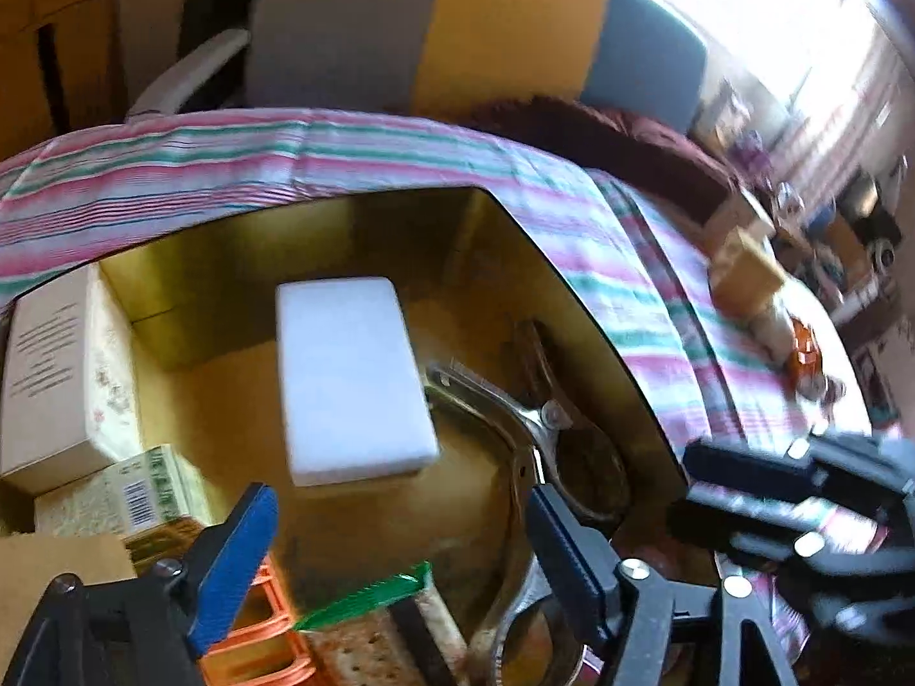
**Question:** If an object sitting exactly at the photo's centre swapped places with the striped cloth at pixel (81, 196), which way would that object move, right or left?
A: left
B: right
**Answer:** A: left

**Question:** Would pulling the striped cloth at pixel (81, 196) to the right bring it closer to the centre of the photo?
A: no
B: yes
**Answer:** B: yes

